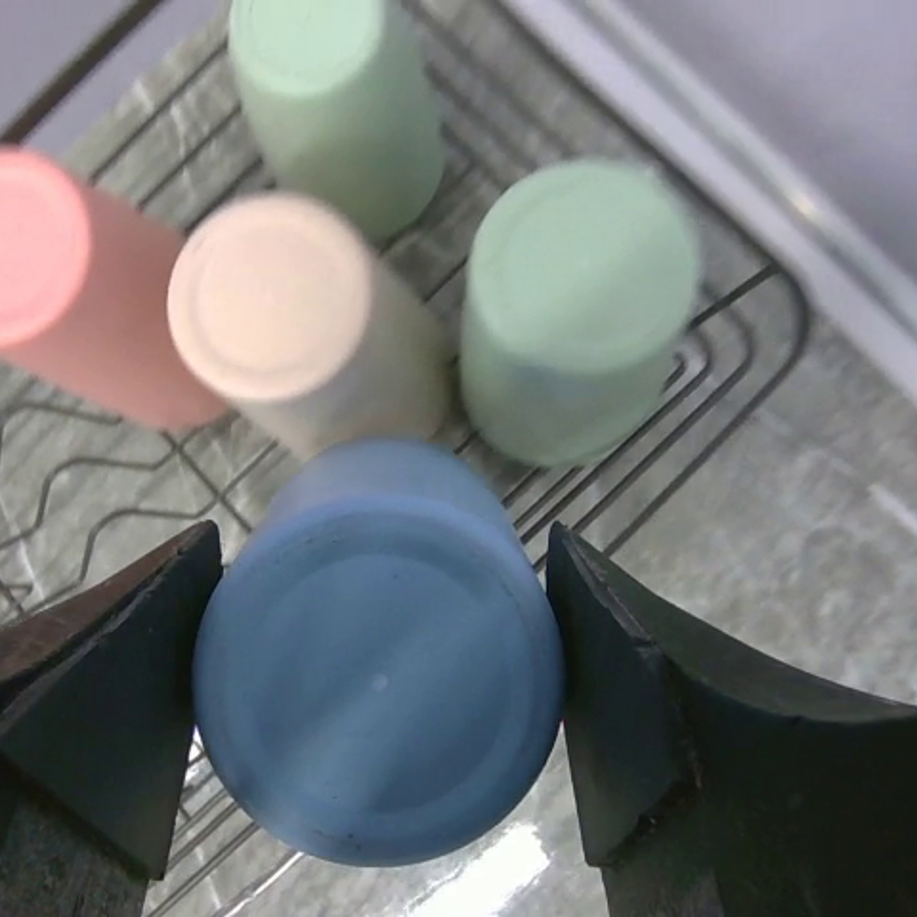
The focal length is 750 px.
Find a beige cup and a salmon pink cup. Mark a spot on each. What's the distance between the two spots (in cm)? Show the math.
Beige cup: at (270, 295), depth ~ 21.2 cm
Salmon pink cup: at (0, 239), depth ~ 22.2 cm
Offset in the image plane ~ 8.5 cm
Depth offset = 22.2 - 21.2 = 1.0 cm
Total distance = sqrt(offset in the image plane**2 + depth offset**2) = sqrt(8.5**2 + 1.0**2) = 8.6 cm
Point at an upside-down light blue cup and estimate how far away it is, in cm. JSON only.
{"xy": [379, 660], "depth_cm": 11.4}
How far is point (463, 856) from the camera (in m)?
0.344
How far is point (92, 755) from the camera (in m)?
0.089
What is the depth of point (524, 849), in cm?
33.9
